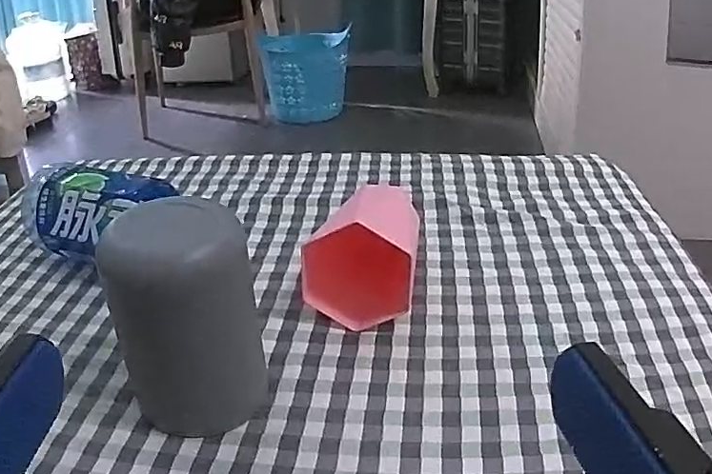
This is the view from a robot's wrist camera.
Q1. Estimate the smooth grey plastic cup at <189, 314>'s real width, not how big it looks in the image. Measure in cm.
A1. Something like 6.6 centimetres.

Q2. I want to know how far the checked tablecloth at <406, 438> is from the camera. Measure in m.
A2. Close to 0.256 metres.

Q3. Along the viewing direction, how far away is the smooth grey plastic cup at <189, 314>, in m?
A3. The depth is 0.239 metres.

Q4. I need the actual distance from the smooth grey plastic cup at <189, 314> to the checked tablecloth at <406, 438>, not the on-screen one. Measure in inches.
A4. I get 4.7 inches.

